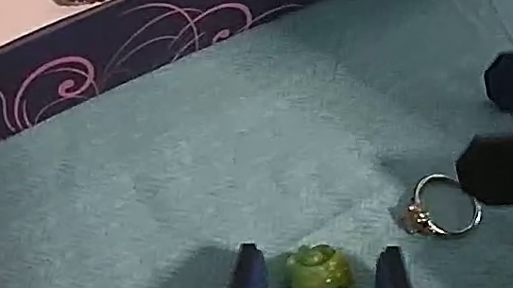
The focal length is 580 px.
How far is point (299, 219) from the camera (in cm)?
13.9
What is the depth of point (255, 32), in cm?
17.5
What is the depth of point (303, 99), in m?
0.161
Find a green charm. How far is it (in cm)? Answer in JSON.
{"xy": [319, 271], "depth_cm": 12.3}
